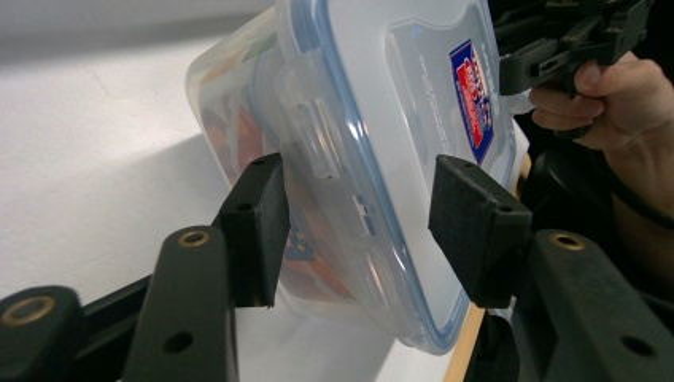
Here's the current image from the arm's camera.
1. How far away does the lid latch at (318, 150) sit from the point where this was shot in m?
0.096 m.
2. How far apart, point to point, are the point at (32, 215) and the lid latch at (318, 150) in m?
0.094 m.
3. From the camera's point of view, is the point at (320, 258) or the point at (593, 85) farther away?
The point at (593, 85).
